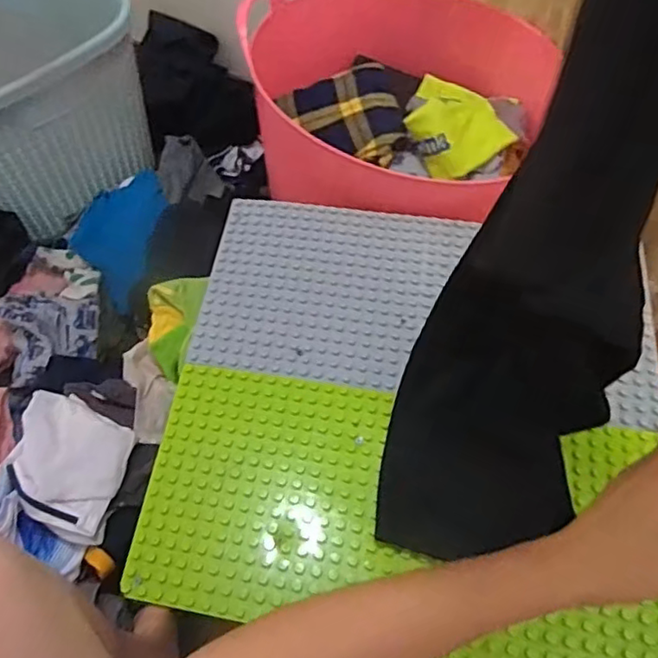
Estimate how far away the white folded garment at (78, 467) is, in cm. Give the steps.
Endpoints: (83, 401), (38, 521)
True size ≈ 17.4 cm
Apparent size = √((83 - 38)² + (521 - 401)²) = 128 px
Focal length ≈ 610 px
Distance = focal length · true size / apparent size = 610 · 17.4 / 128 = 82.9 cm
